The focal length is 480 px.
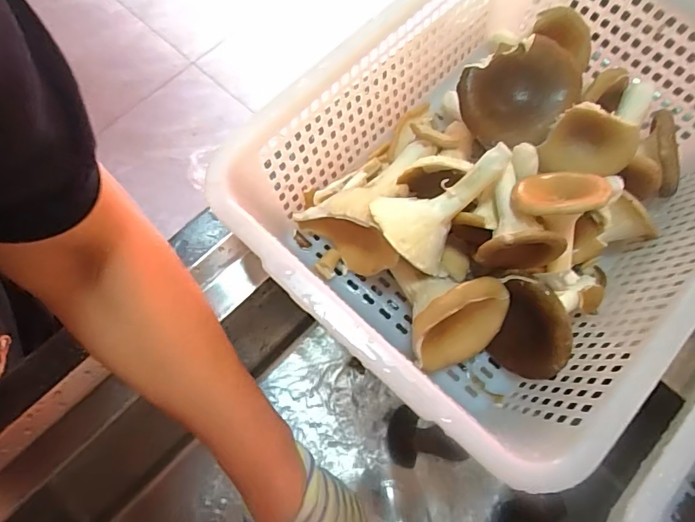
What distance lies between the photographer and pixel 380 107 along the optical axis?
428mm

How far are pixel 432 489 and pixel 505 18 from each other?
1.768 feet

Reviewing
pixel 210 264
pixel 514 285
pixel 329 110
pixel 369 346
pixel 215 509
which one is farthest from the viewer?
pixel 215 509

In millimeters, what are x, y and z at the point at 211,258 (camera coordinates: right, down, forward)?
(-118, -2, 414)

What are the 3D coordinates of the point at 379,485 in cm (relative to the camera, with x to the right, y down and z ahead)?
(4.0, 27.6, 58.6)

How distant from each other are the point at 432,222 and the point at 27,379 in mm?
335

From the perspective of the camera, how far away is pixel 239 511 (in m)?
0.584

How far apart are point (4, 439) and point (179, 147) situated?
1158 millimetres

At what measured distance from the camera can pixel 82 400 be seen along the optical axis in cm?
37.5

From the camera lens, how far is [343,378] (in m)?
0.637

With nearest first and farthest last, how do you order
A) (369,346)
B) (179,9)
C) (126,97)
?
1. (369,346)
2. (126,97)
3. (179,9)

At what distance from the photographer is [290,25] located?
1.644m

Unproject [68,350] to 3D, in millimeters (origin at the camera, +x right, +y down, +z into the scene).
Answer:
(-222, 71, 378)

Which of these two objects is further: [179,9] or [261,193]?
[179,9]

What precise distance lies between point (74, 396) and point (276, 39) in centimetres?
146.2

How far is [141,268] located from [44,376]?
0.162 m

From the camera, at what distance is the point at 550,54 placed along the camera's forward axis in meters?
0.368

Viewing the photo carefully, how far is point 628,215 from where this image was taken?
371 millimetres

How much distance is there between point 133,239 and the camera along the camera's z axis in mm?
292

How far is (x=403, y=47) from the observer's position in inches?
16.04

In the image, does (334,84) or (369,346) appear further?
(334,84)

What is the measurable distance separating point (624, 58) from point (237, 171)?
0.361 meters

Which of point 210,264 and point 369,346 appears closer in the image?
point 369,346
